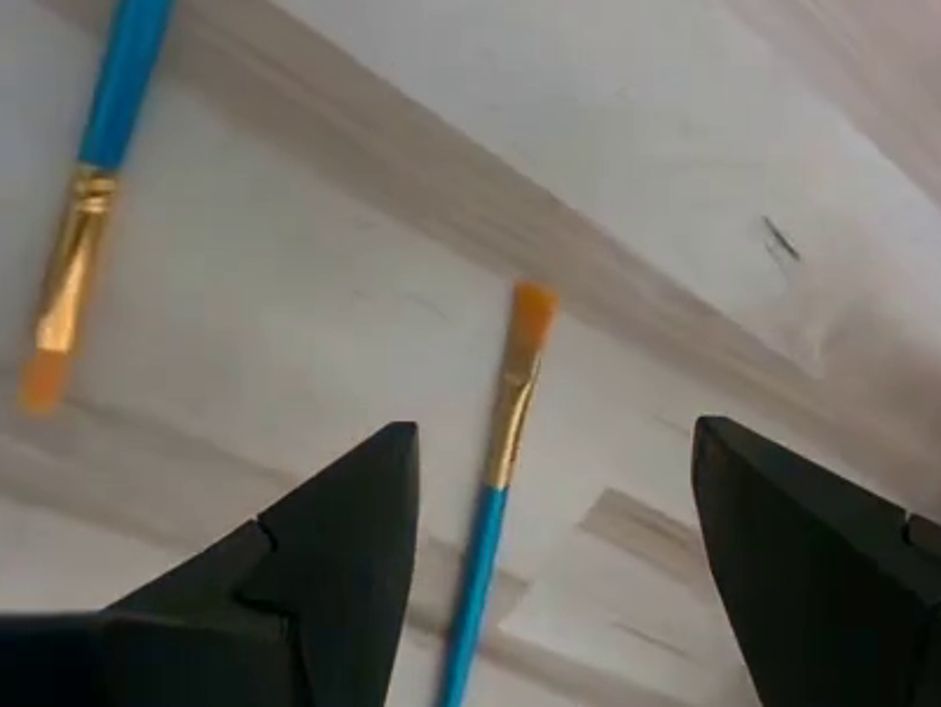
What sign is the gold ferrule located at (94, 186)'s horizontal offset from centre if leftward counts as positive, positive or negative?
positive
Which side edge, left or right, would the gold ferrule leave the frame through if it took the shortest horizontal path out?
left
